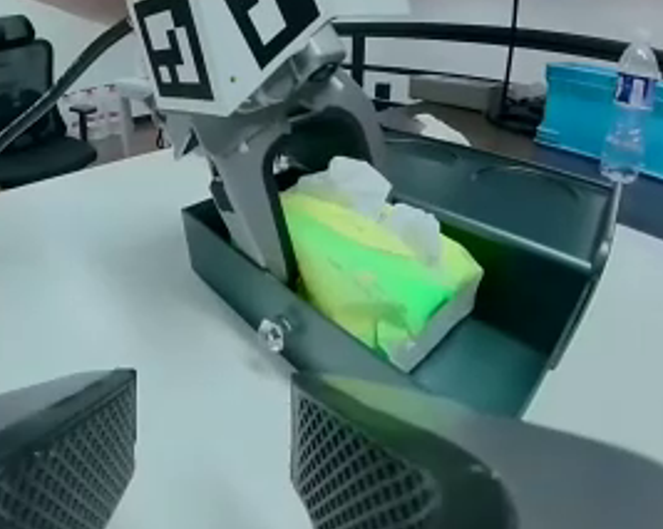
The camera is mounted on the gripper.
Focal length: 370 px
What's the z-distance of the black office chair near (1, 55) from the camera, in cm? Leave out the unit.
117.2
What's the z-distance of point (180, 291) from the camera, in cm? Leave out the unit.
27.4
What's the z-distance of point (497, 65) from the camera, in cm? Leave out the unit.
376.3
What's the z-distance of point (264, 194) from the camera, in cm? Leave out the unit.
19.2
What's the z-distance of point (167, 490) from the camera, in cm? Leave out the unit.
15.9
What's the z-distance of point (50, 26) from the camera, in cm? Leave out the unit.
239.0
Can you tell how far point (336, 125) is from the camera, in cm? Leave out the unit.
24.0
Report the depth value at point (197, 314). (in cm) Leave out the unit.
25.8
